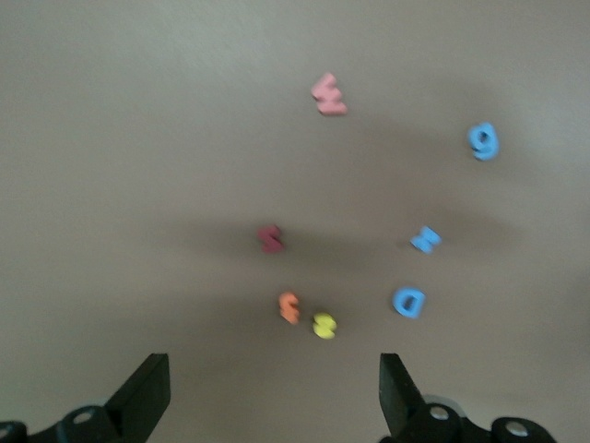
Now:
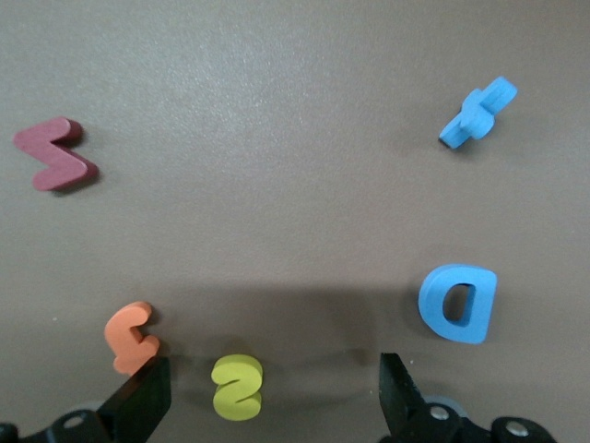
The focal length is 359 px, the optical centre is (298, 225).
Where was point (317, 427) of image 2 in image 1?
[348, 342]
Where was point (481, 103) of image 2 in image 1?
[427, 239]
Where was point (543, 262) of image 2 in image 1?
[442, 290]
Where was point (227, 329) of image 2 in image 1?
[321, 304]
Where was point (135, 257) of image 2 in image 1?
[290, 276]
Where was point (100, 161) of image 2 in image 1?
[282, 240]
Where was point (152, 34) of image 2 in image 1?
[309, 194]
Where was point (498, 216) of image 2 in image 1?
[428, 272]
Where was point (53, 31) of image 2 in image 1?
[271, 189]
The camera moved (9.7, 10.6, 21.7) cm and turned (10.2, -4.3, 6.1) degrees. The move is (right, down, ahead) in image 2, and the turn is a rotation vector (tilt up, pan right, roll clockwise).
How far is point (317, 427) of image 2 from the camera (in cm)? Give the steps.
Match in image 1: (348, 342)
Lens distortion: small
With the camera's turn undone = (348, 342) rotated by (-10.2, 4.3, -6.1) degrees = (398, 412)
Disparity in x = 398 − 317 = 81 px
Pixels from centre = 398 − 298 = 100 px
Depth = (focal length × move right − pixels from centre × move ahead) / disparity = (359 × 9.7 − 100 × 21.7) / 81 = (3482.3 − 2170) / 81 = 1312.3 / 81 = 16.2 cm
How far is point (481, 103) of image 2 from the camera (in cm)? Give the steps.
Match in image 1: (427, 239)
Lens distortion: small
With the camera's turn undone = (427, 239) rotated by (-10.2, 4.3, -6.1) degrees = (466, 289)
Disparity in y = 289 − 103 = 186 px
Pixels from centre = 289 − 225 = 64 px
Depth = (focal length × move down − pixels from centre × move ahead) / disparity = (359 × 10.6 − 64 × 21.7) / 186 = (3805.4 − 1388.8) / 186 = 2416.6 / 186 = 13.0 cm
